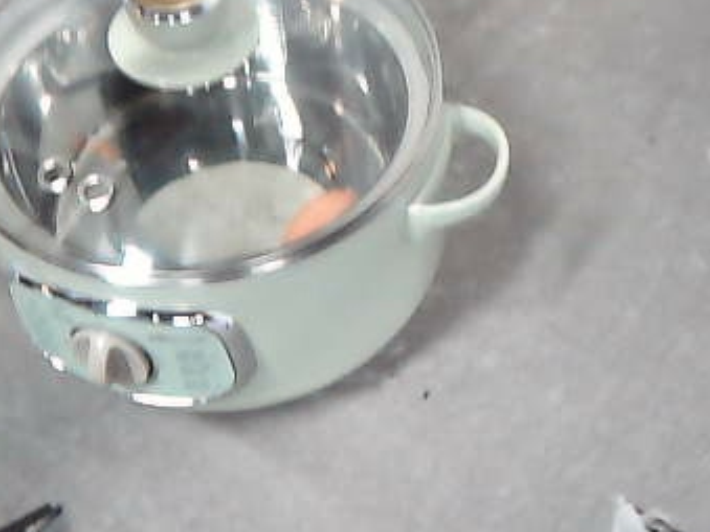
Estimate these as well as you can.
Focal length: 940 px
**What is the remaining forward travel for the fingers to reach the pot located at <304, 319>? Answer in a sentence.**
For the fingertips to be even with the pot located at <304, 319>, the arm must advance 11.7 in.

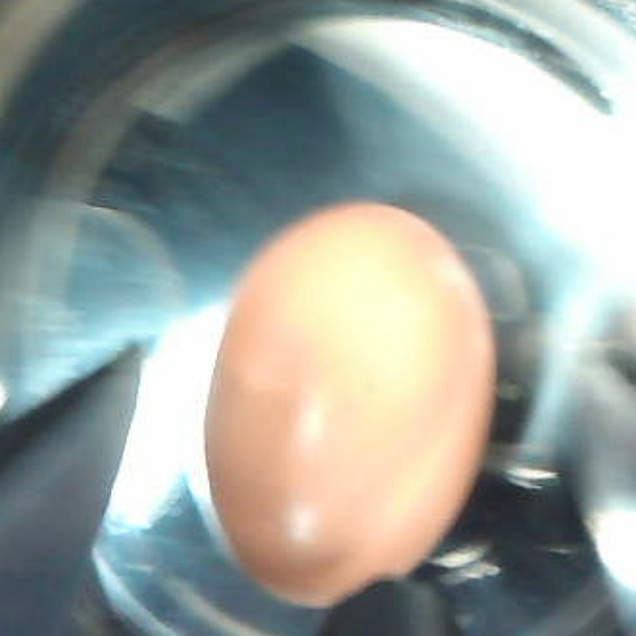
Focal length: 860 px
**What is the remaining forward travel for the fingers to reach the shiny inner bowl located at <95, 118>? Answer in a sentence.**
For the fingertips to be even with the shiny inner bowl located at <95, 118>, the arm must advance 2.2 in.

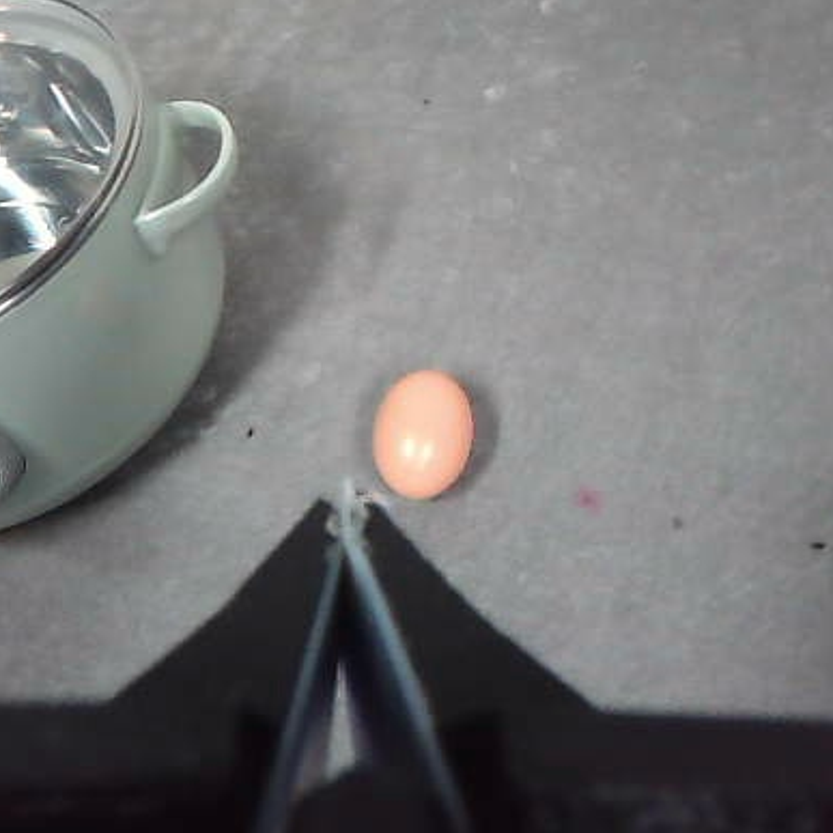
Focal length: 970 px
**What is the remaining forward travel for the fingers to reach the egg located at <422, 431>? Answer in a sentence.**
For the fingertips to be even with the egg located at <422, 431>, the arm must advance 9.7 in.

